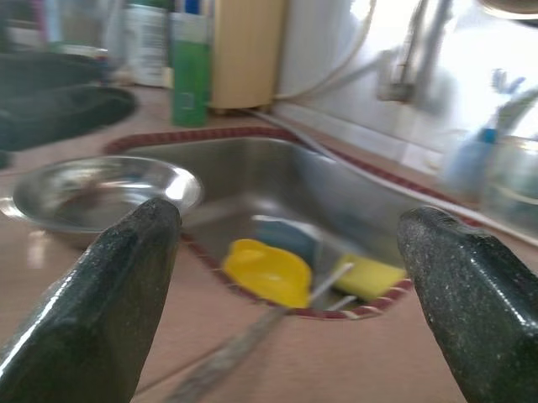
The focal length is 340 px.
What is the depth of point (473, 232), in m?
0.073
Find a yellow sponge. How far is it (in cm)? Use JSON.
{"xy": [371, 277], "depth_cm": 46.8}
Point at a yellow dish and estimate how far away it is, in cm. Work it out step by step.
Position in the image: (273, 273)
Edge pixels: (228, 256), (309, 287)
Size in the image = sqrt((309 - 228)^2 + (287 - 256)^2) = 87 px
Real size: about 10.9 cm
Depth = focal length * real size / size in the image = 340 * 10.9 / 87 = 42.6 cm
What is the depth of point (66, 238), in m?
0.227
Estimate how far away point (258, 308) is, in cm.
21.8
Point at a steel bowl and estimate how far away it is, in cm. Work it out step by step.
Position in the image: (73, 199)
Edge pixels: (25, 220), (182, 168)
Size in the image = sqrt((182 - 25)^2 + (220 - 168)^2) = 165 px
Real size: about 13.5 cm
Depth = focal length * real size / size in the image = 340 * 13.5 / 165 = 27.8 cm
